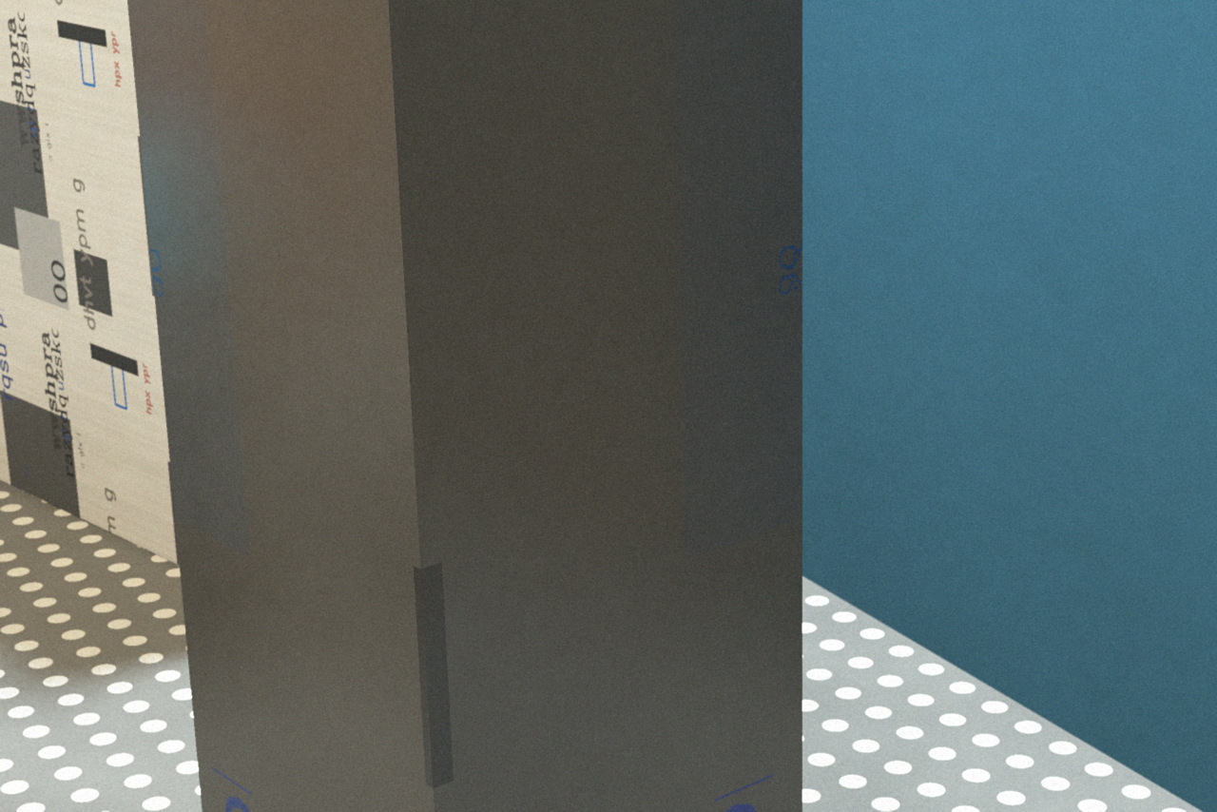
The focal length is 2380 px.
the surface at (x=661, y=641) range from camera: 0.357 m
the surface at (x=898, y=143) distance from lens: 0.739 m
measured depth of the surface at (x=770, y=624): 0.372 m
the surface at (x=180, y=134) depth (from camera): 0.348 m
the surface at (x=974, y=317) vs the surface at (x=86, y=617) farther: The surface at (x=974, y=317)
line length the surface at (x=86, y=617) to the surface at (x=321, y=555): 0.206 m
depth of the surface at (x=321, y=555): 0.344 m
